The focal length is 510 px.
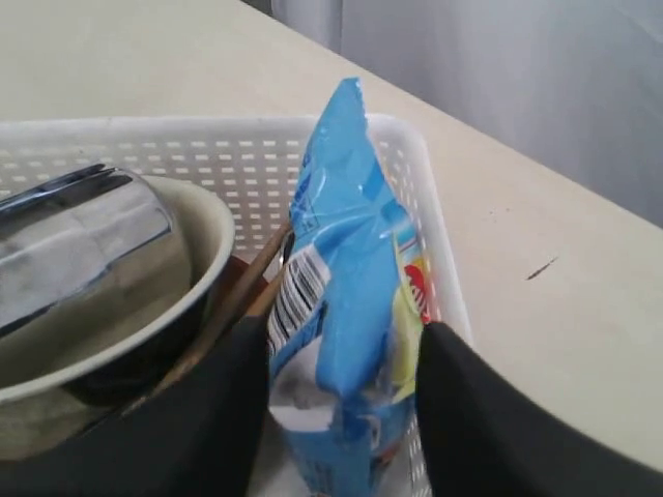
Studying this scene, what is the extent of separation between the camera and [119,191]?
179mm

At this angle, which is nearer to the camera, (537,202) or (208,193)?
(208,193)

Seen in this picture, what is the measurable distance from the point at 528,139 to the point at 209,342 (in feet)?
1.855

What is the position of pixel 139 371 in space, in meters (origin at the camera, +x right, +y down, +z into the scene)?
(-0.055, 0.041, 0.148)

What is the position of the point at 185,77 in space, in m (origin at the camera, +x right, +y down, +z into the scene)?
(-0.104, -0.109, 0.370)

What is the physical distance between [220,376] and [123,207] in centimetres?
10.7

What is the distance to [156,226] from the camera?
0.179 metres

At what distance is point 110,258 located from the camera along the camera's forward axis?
167 millimetres

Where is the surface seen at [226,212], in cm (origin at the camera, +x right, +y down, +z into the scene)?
(-4.0, -0.6, 19.9)

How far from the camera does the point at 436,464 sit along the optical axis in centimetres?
10.1

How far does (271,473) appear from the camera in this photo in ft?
0.687

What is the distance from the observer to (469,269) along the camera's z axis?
0.888ft

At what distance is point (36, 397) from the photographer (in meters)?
0.129

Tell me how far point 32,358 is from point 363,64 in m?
0.673

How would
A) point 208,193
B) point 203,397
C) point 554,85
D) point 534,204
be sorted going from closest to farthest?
point 203,397
point 208,193
point 534,204
point 554,85

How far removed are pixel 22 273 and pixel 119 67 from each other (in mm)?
266

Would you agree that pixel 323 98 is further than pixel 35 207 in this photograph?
Yes

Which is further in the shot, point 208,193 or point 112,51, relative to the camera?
point 112,51

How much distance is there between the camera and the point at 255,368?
101 millimetres

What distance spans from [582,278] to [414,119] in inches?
5.70

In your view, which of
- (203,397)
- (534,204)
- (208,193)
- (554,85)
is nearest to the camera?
(203,397)

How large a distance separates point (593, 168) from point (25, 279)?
611 mm

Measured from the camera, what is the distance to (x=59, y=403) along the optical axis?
5.29 inches
